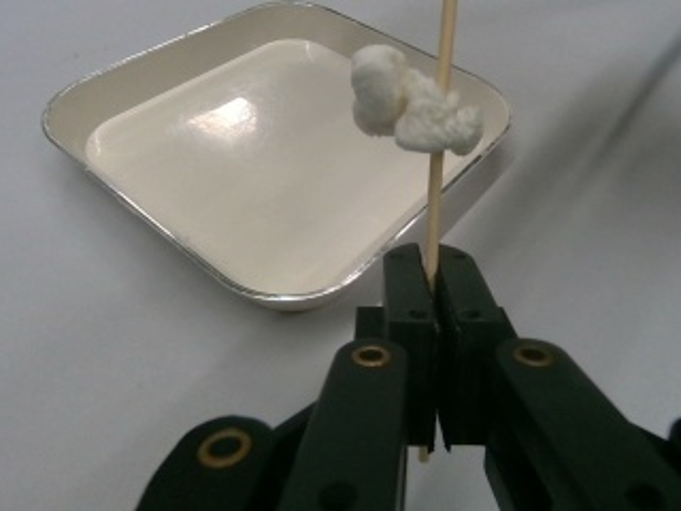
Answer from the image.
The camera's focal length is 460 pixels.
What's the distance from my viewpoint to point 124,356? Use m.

about 0.145 metres

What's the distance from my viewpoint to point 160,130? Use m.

about 0.207 metres

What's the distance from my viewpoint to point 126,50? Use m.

about 0.249 metres

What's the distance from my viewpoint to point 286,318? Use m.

about 0.153 metres

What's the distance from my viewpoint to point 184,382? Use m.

about 0.140 metres

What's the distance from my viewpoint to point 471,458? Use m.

about 0.126 metres

